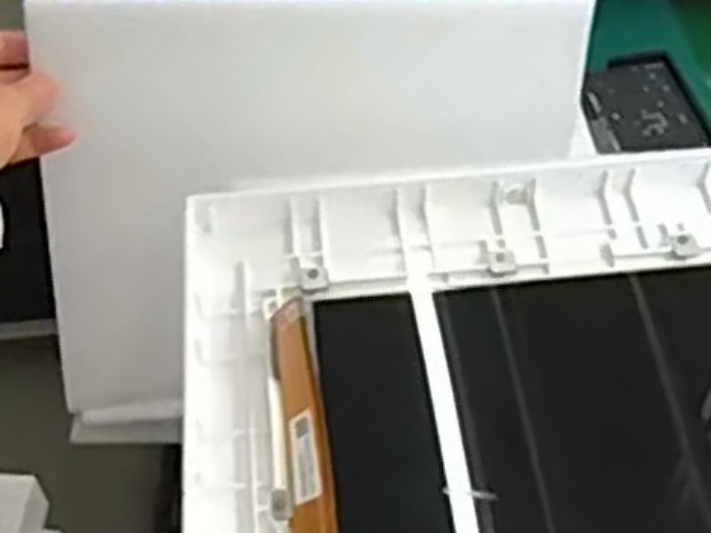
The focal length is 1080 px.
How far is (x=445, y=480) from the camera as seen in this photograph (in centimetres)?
112.1

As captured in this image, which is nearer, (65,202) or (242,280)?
(242,280)

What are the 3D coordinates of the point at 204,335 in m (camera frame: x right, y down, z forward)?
(-0.051, 0.023, 0.375)

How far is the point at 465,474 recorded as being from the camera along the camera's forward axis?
1.12 meters

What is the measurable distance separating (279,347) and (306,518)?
0.208 feet

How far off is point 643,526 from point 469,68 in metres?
0.56

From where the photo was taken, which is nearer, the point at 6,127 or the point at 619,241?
the point at 619,241

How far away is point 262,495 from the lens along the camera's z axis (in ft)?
1.15

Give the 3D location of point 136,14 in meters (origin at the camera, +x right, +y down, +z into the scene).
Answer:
(-0.104, -0.121, 0.521)

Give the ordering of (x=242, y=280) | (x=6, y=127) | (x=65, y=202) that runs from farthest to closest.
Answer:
(x=65, y=202)
(x=6, y=127)
(x=242, y=280)

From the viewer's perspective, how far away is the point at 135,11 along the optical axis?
1.711 feet

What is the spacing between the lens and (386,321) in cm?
115.6

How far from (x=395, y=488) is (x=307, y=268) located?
0.77 m

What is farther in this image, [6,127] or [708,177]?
[6,127]

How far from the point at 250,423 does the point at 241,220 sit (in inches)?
3.50

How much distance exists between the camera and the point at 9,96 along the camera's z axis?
19.41 inches

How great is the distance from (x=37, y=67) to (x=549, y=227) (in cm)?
27.2

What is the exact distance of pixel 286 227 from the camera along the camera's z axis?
41.6 cm

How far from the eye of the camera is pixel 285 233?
0.42m

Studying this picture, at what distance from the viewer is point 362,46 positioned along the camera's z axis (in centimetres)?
55.3

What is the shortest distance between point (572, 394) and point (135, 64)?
0.62m

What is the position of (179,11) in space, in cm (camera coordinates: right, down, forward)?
(-8.5, -12.3, 52.4)

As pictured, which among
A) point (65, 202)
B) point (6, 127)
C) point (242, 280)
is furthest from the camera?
point (65, 202)
